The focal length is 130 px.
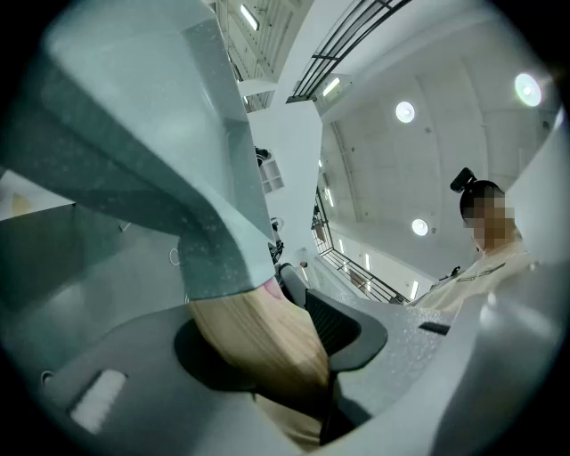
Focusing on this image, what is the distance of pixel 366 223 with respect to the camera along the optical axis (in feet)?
17.167

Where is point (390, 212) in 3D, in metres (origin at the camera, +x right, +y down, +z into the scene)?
(3.755, -0.504, 4.035)

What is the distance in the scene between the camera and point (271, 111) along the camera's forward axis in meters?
2.636

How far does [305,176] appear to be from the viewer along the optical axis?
132.45 inches

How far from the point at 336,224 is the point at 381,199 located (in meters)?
2.831

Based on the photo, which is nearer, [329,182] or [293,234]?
[293,234]

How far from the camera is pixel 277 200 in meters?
3.309

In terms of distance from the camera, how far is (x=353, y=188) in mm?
5272

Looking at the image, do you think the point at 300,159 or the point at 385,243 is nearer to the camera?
the point at 300,159

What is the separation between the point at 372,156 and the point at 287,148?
10.433ft

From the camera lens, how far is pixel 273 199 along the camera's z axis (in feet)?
10.732

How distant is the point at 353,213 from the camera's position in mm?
5780

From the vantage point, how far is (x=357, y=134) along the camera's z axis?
398.0 cm

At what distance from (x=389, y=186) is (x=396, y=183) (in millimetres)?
293

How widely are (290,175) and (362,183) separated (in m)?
3.321

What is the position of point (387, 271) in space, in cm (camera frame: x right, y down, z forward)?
(409.4, 177.1, 442.1)

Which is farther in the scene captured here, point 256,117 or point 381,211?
point 381,211

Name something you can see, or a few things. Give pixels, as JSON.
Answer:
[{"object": "handle", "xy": [263, 343]}]
